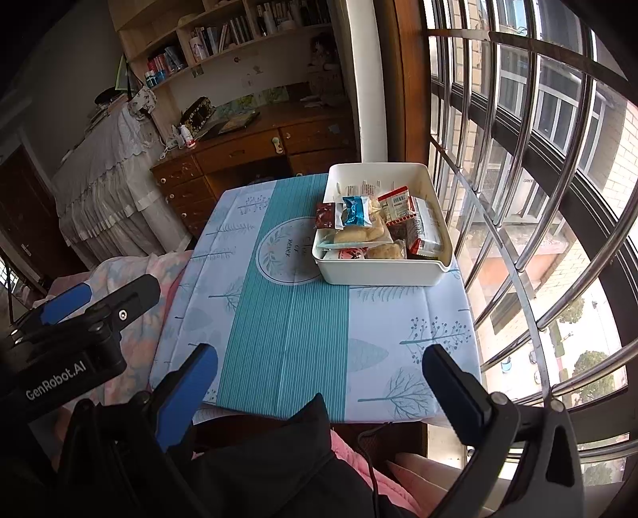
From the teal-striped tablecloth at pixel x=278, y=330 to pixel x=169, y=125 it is 161.0 cm.
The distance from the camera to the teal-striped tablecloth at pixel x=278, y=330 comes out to 43.3 cm.
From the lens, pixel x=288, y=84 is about 115.8 cm away.
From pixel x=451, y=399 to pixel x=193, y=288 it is 58.0 cm.
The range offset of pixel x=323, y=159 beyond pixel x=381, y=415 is 77.2 cm.
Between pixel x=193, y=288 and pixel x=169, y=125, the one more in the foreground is pixel x=193, y=288.
